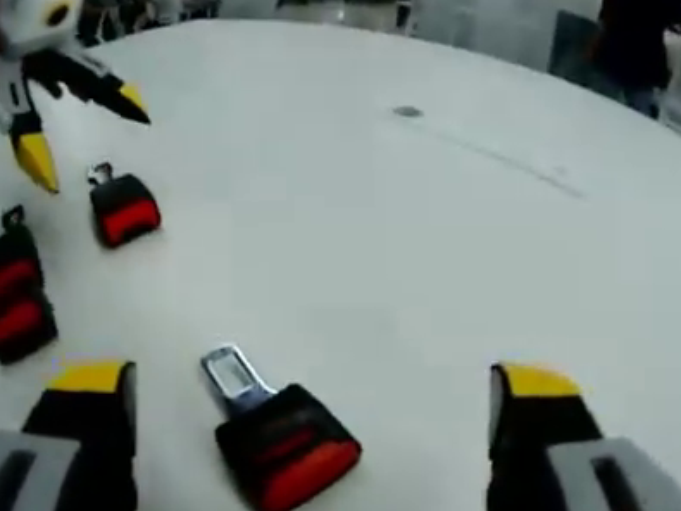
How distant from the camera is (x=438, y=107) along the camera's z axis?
47.5cm

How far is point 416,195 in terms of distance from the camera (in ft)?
1.00

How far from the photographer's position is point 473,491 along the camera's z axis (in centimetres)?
13.5

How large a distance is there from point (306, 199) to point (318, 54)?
1.865ft

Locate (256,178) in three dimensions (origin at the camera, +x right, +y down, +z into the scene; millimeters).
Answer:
(-76, -69, 317)

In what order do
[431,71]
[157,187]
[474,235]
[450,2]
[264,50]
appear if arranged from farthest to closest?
[450,2], [264,50], [431,71], [157,187], [474,235]

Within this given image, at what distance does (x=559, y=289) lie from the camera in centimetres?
22.9

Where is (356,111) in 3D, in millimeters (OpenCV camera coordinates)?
(23, -186, 447)

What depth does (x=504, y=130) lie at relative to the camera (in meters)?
0.43

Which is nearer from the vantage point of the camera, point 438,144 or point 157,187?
point 157,187

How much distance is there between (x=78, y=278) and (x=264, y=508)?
20.3 centimetres

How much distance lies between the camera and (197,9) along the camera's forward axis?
3.81 metres

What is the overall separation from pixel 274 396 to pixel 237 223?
158mm

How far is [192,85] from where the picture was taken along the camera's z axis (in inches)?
21.33

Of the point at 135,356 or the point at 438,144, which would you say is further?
the point at 438,144

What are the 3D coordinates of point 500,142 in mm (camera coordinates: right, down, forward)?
(200, -131, 401)

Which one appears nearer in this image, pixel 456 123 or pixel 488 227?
pixel 488 227

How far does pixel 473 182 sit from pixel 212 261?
0.24 meters

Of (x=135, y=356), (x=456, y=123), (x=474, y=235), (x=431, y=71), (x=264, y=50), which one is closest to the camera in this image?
(x=135, y=356)

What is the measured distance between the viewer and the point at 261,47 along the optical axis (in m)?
0.78

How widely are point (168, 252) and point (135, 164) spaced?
0.16 meters

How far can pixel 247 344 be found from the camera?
19.2 cm

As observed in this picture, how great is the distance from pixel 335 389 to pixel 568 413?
121 mm
